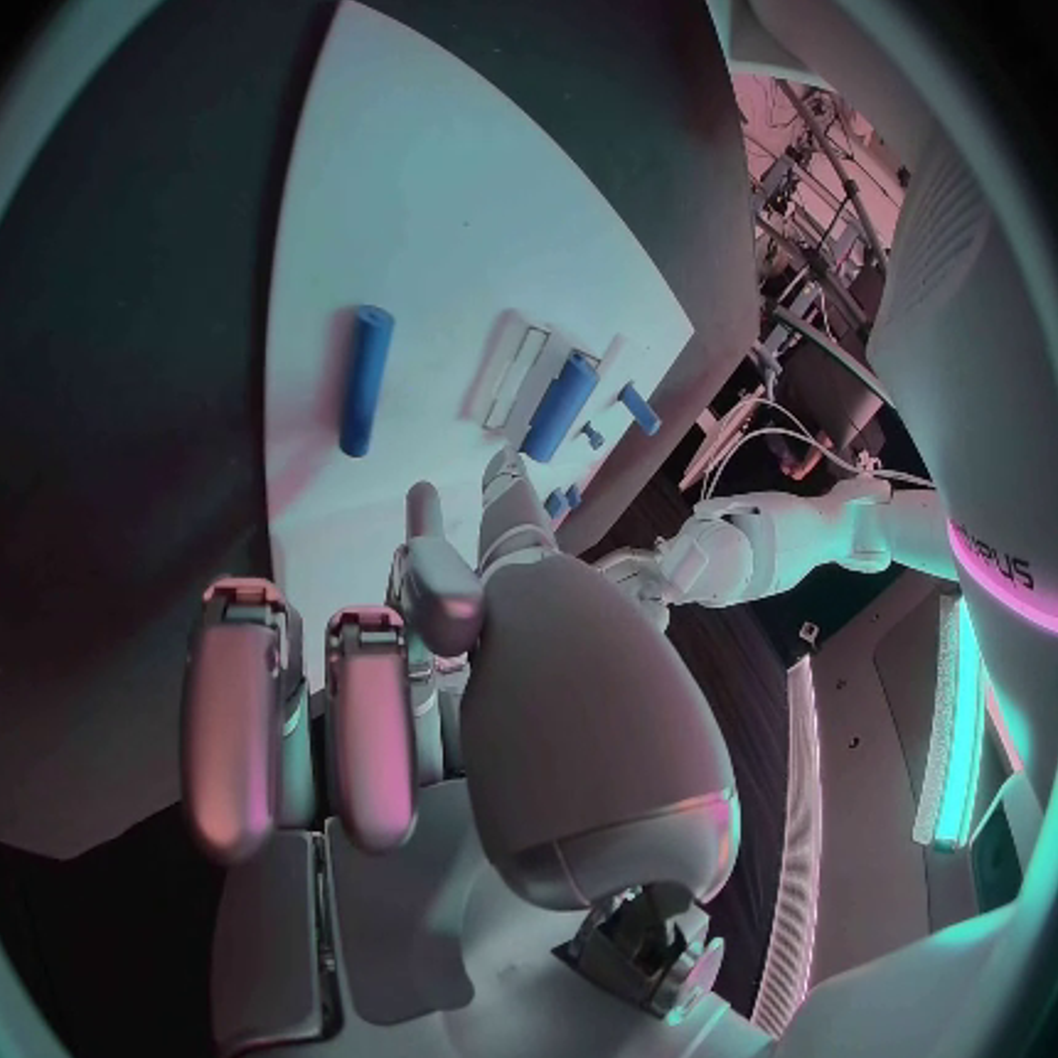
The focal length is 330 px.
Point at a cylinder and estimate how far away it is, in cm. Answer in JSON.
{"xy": [365, 377], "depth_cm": 10.4}
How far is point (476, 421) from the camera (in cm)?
18.8
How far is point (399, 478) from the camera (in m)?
0.18
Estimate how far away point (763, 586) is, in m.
0.35
